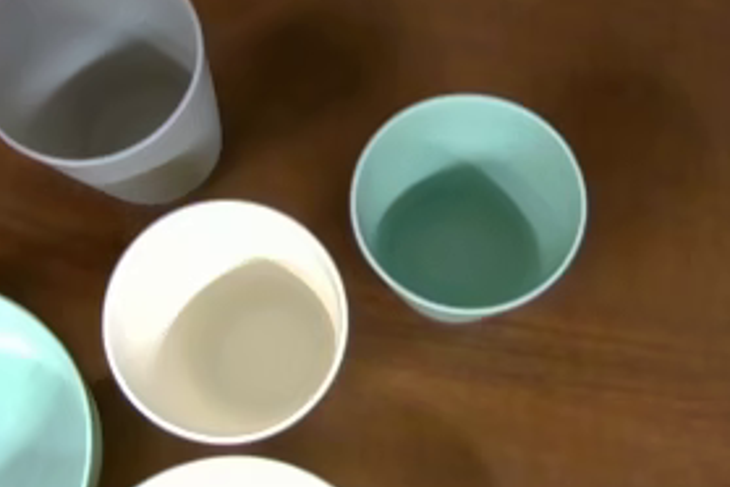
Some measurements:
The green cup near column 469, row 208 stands 3 in high.
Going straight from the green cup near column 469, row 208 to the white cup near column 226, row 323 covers 4 in.
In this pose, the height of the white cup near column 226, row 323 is 3 in.
